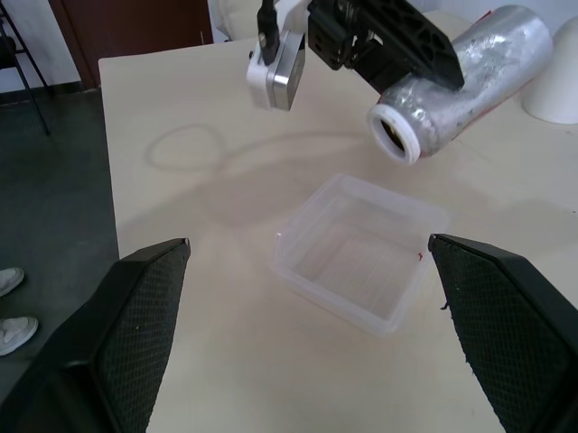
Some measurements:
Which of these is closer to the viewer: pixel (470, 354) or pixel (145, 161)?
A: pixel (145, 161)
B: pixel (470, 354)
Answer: B
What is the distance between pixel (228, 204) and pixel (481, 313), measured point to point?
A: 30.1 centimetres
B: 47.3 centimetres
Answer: A
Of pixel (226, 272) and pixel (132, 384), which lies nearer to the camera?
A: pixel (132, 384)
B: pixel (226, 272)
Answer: A
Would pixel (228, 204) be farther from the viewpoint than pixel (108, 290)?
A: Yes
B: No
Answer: A
